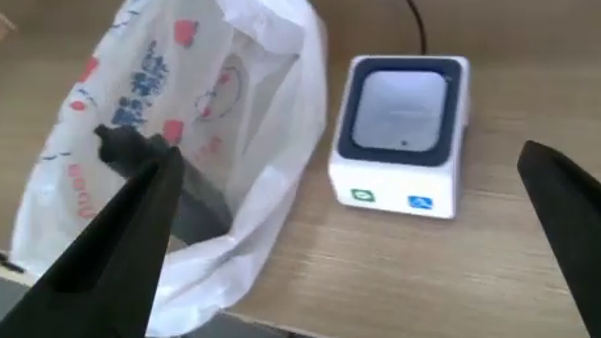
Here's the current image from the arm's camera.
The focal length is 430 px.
is the point at (491,106) nearer to camera compared to the point at (223,100)
Write 1 for yes and 0 for no.
1
is the point at (492,263) nearer to camera compared to the point at (104,55)
Write 1 for yes and 0 for no.
1
is the point at (469,130) nearer to camera compared to the point at (513,305)
Write 1 for yes and 0 for no.
0
